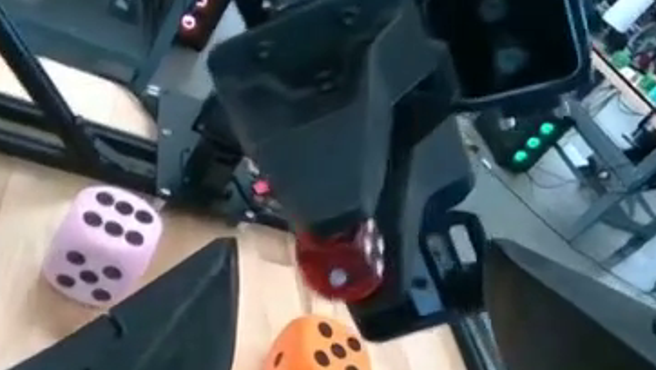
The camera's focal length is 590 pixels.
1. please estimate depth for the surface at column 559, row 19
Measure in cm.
19.6cm
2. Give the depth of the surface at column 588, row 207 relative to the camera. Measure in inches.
154.8in
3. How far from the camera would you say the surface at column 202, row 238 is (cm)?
66.9cm
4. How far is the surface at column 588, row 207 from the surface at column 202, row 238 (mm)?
3756mm
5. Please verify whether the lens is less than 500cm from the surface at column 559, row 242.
yes
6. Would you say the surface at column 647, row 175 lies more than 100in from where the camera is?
yes
